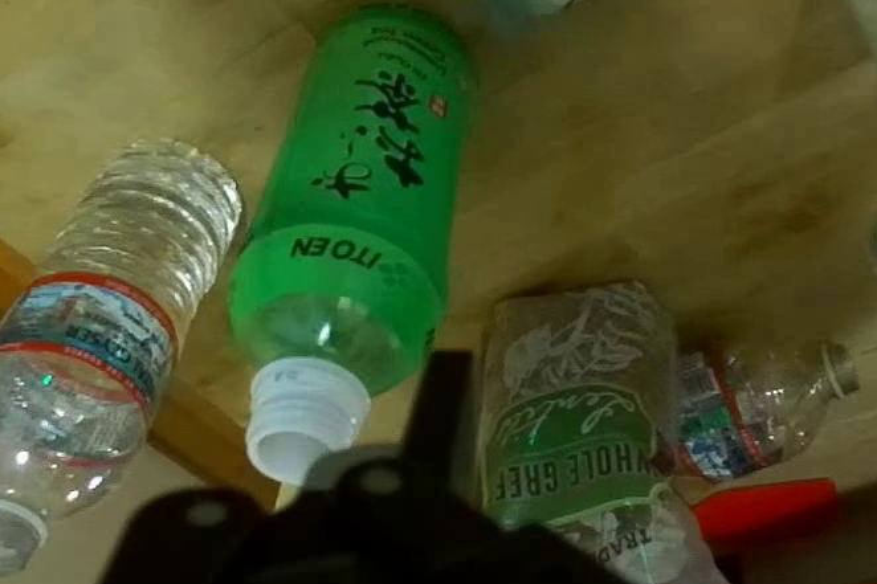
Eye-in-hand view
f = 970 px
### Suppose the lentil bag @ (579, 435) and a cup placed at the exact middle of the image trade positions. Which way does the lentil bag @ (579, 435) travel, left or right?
Left.

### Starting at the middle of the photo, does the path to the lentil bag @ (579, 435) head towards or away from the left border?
Away from.

